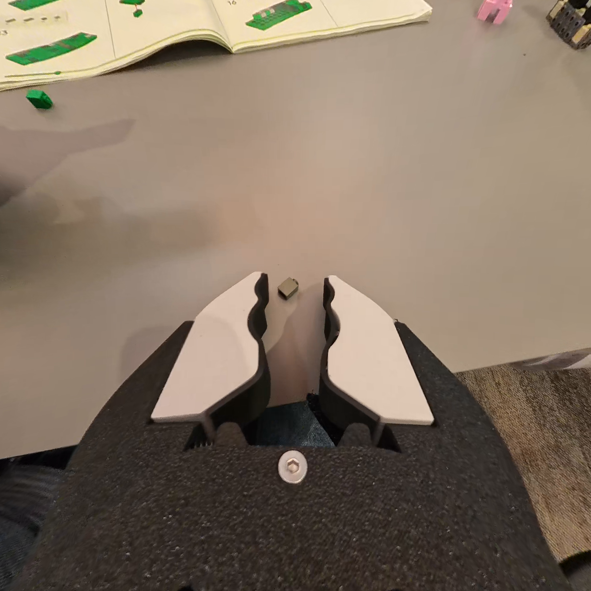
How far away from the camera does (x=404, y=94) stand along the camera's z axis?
0.696ft

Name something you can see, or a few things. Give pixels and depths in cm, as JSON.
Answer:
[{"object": "open instruction booklet", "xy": [179, 29], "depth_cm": 20.1}, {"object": "small olive-grey brick", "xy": [288, 290], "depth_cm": 14.7}, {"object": "loose green brick", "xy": [40, 99], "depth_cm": 18.2}]

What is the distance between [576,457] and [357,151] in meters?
1.138

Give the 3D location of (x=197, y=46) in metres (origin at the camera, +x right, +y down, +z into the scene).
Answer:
(-0.086, -0.218, 0.218)

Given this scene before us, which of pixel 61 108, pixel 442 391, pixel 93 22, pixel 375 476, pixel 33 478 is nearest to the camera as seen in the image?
pixel 375 476

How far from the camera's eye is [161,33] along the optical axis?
20.2 cm

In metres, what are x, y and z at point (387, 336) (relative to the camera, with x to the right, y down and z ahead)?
(0.032, 0.014, 0.087)

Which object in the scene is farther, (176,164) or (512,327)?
(176,164)

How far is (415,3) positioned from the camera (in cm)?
24.7

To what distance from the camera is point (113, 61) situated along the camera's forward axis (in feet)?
0.661

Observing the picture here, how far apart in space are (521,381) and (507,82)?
92.3 cm

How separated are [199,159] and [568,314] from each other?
268 millimetres

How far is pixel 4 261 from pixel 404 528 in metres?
0.230

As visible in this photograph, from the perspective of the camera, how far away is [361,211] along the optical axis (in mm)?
174

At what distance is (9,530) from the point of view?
0.385 ft

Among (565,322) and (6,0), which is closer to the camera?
(565,322)

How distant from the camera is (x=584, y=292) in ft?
0.533

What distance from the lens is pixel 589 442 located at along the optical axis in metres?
0.759
